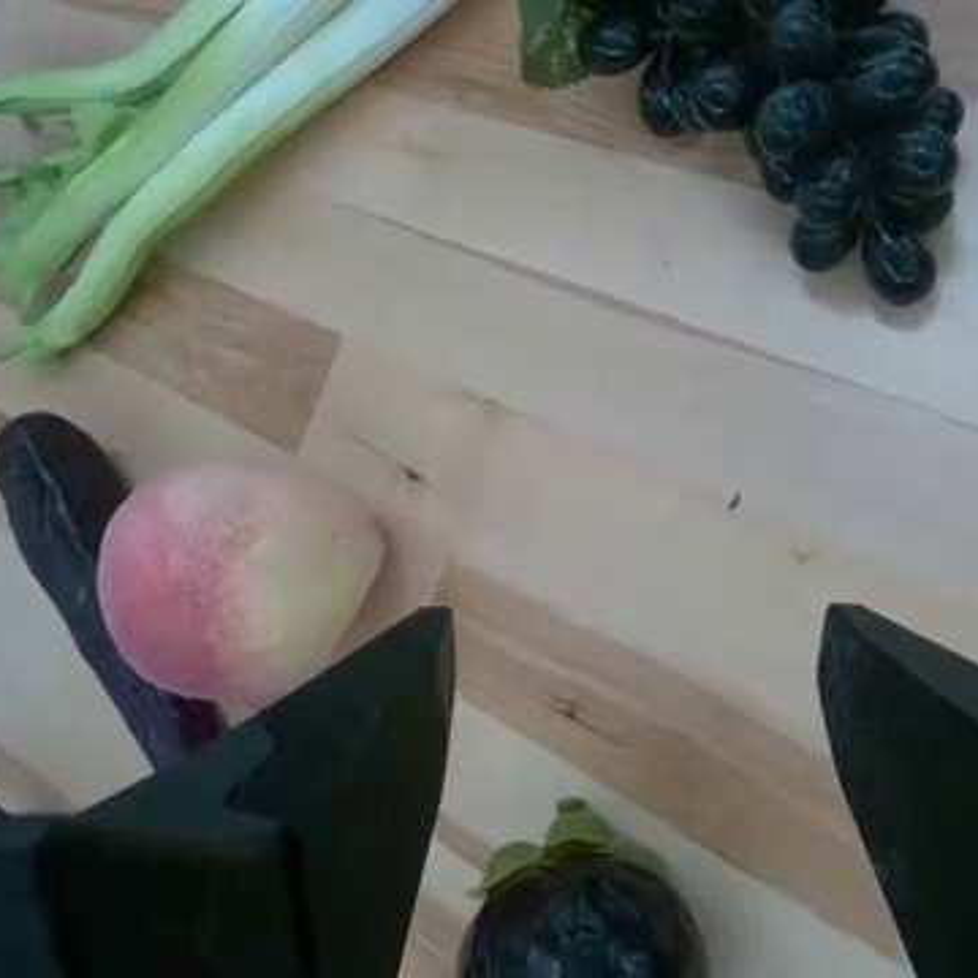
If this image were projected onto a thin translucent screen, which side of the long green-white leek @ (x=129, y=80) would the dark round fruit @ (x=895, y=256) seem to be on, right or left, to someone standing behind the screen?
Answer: left
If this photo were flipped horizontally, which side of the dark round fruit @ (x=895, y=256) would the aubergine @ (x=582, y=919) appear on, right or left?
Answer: right
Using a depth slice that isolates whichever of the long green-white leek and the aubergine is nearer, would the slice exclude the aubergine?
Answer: no
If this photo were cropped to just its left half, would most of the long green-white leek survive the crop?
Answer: yes
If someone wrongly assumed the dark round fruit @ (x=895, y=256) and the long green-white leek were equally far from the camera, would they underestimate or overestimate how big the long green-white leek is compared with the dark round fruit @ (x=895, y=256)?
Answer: underestimate
